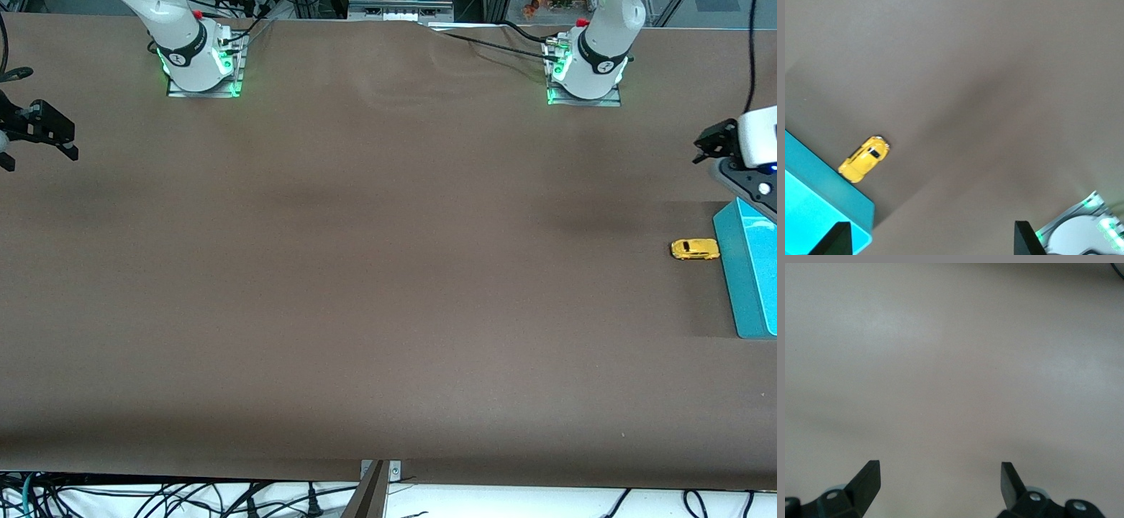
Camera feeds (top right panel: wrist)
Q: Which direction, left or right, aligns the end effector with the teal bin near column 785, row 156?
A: left
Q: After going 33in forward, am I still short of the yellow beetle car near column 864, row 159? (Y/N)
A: N
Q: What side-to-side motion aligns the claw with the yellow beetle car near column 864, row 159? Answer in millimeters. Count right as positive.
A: -154
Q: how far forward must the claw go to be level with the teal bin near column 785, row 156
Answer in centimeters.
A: 28.9
